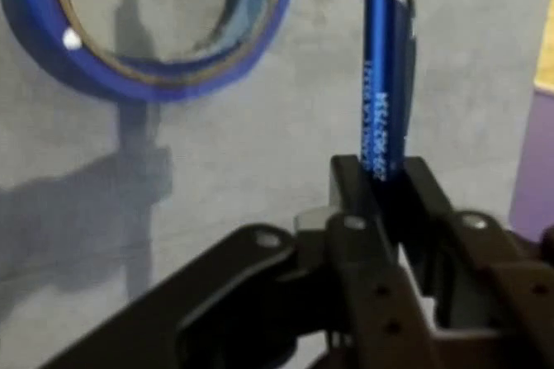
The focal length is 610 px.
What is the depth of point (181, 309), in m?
0.099
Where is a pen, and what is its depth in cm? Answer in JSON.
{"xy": [378, 38], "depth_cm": 14.7}
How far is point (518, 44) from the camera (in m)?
0.344
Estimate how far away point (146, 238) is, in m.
0.261
